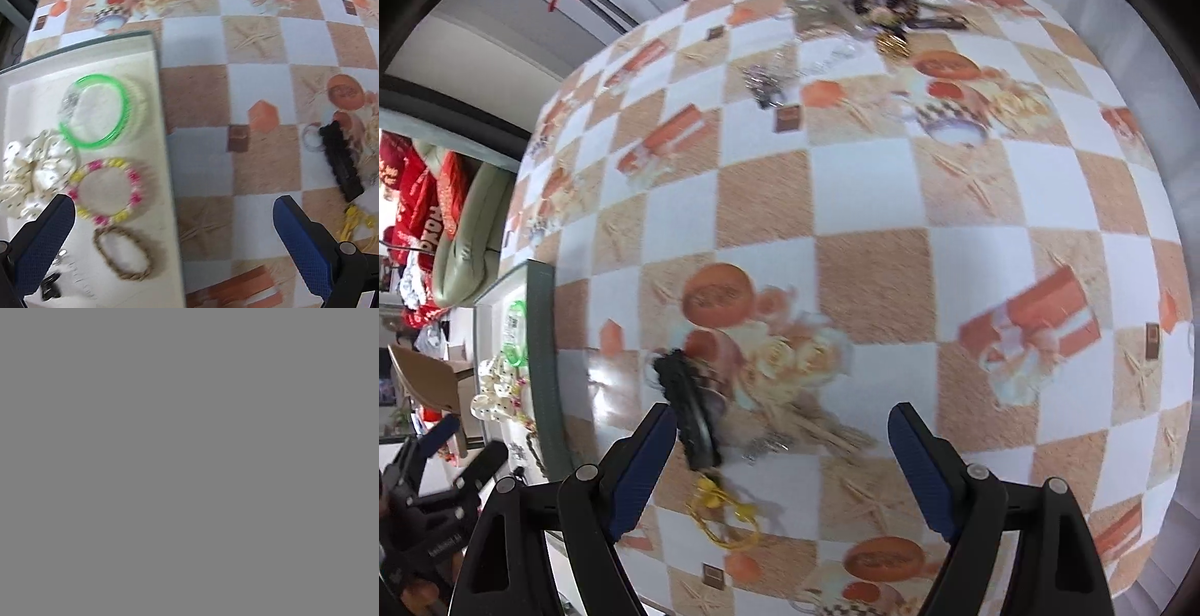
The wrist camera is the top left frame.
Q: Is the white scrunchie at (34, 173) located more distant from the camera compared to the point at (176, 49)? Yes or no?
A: no
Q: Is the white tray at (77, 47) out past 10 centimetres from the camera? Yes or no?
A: yes
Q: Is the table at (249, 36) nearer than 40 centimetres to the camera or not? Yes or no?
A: yes
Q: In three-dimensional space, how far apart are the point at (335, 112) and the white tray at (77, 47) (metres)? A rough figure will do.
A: 0.28 metres
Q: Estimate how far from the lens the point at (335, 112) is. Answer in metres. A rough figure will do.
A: 0.22 metres
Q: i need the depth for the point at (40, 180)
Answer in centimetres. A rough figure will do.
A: 20 centimetres
